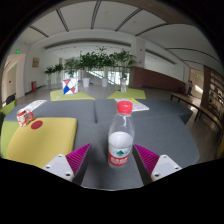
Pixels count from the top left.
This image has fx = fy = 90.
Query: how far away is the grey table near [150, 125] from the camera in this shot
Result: I'd say 526 millimetres.
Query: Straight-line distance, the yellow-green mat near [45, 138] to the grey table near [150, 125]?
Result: 593 millimetres or so.
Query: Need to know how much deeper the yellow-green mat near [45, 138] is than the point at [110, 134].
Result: Around 81 millimetres, I think.
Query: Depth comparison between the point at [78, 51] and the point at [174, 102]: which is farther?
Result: The point at [78, 51].
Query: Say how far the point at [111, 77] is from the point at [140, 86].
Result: It's about 2073 millimetres.
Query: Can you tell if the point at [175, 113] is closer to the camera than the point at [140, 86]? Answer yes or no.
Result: yes
